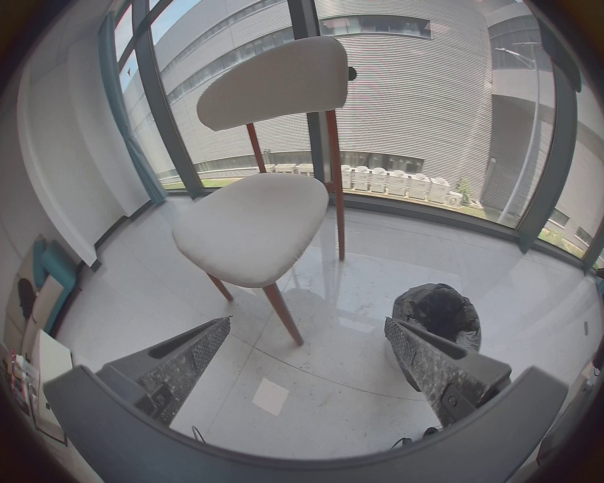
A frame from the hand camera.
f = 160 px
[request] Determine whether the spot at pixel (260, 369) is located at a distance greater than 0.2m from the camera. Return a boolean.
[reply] True
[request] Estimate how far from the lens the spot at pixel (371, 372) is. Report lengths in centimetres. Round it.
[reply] 42cm
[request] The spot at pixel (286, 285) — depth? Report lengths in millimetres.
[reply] 716mm
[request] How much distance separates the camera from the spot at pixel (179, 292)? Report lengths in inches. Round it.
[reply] 30in
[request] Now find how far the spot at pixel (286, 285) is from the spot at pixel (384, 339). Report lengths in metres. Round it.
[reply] 0.45m
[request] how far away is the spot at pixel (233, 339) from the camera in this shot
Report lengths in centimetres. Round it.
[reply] 56cm
